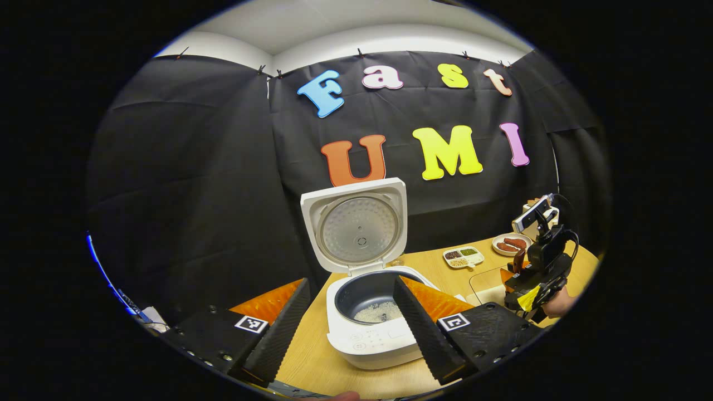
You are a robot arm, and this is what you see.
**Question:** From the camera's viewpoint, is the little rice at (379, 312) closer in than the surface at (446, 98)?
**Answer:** Yes

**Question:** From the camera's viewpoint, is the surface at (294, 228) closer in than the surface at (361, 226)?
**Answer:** No

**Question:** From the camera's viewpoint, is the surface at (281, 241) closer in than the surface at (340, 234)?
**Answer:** No

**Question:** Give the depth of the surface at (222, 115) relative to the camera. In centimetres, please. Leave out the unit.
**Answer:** 52.6

